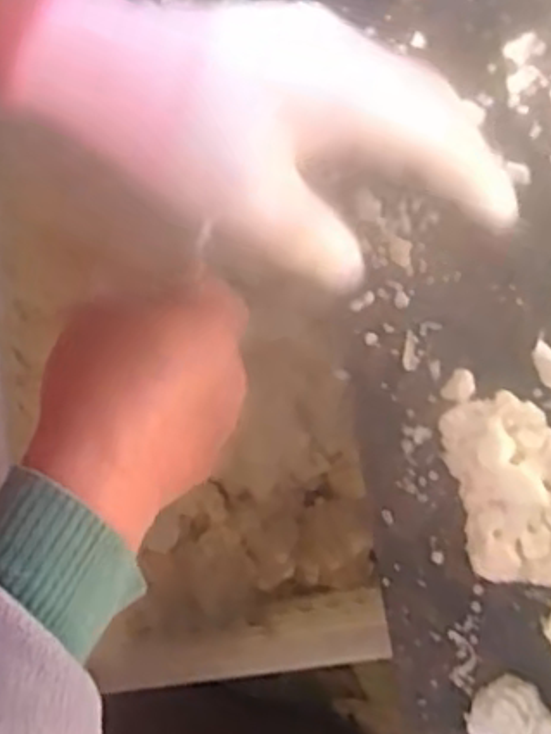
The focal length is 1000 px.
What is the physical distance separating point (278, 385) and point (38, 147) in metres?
0.219

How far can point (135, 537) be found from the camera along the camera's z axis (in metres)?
0.333

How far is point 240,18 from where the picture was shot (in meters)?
0.309

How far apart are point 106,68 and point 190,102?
0.028 meters

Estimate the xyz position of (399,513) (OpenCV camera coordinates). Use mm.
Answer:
(53, 63, 443)

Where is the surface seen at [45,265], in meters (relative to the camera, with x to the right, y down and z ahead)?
(-0.142, -0.063, 0.605)

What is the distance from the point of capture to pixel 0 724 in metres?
0.288

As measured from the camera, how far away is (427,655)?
0.437 metres

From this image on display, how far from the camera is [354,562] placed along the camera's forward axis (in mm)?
713

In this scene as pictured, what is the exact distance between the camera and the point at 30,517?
12.23 inches

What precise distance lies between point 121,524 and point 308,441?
35.9cm

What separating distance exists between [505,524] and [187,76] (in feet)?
0.705

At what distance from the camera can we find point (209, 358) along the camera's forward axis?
372mm

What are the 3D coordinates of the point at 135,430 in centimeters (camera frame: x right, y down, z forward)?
(-4.8, 2.1, 33.7)

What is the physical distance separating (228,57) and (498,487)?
0.199m

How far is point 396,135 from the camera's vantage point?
0.311m

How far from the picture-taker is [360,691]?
29.26 inches
